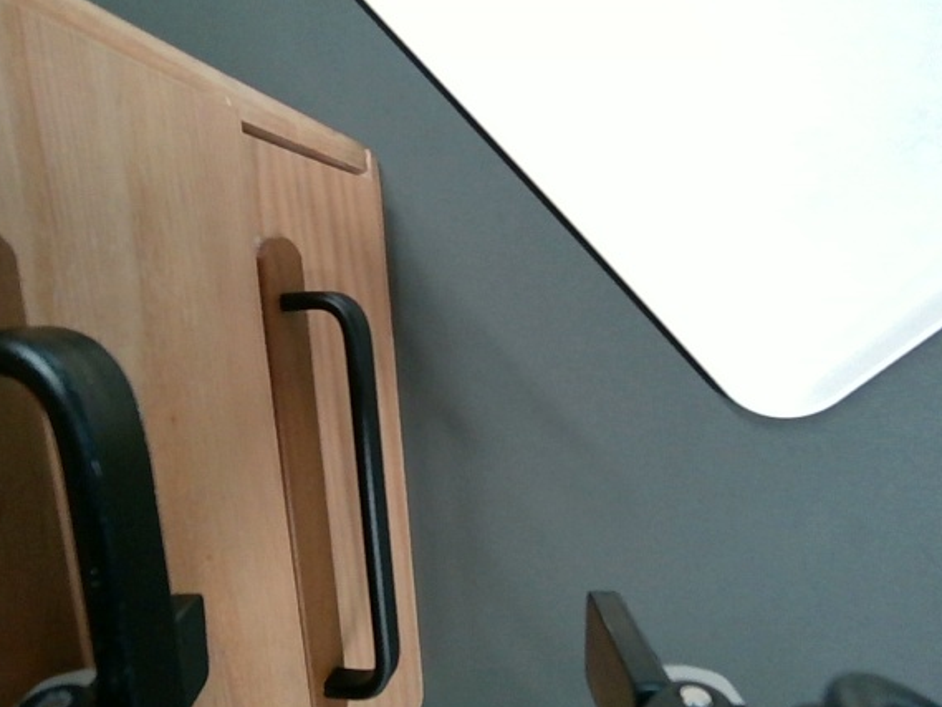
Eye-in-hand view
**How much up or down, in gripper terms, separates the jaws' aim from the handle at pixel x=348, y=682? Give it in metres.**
0.085m down

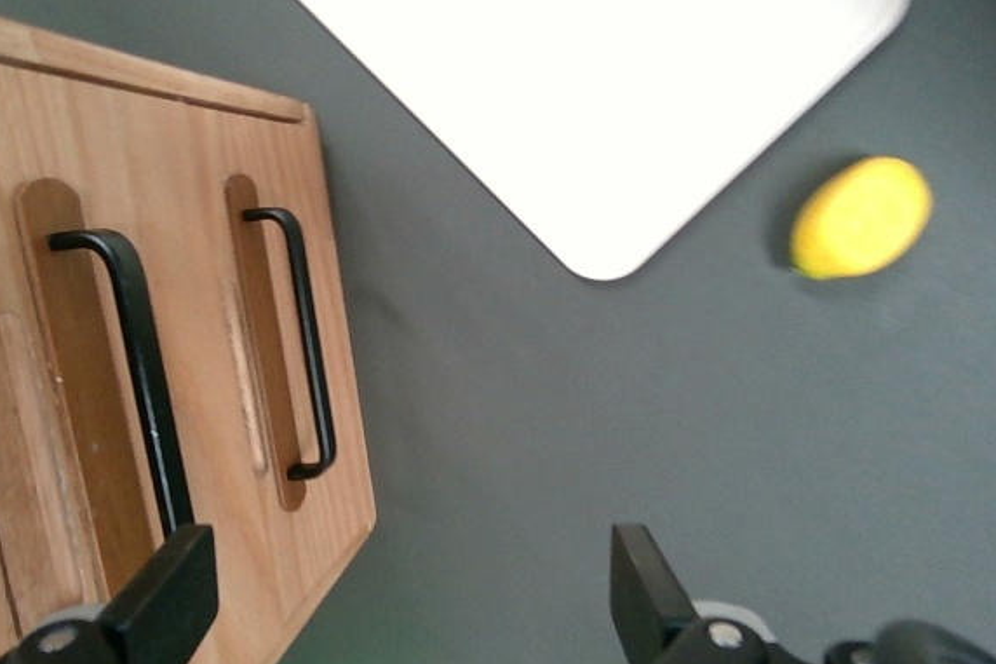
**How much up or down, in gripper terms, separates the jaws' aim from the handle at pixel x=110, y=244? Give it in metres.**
0.063m up

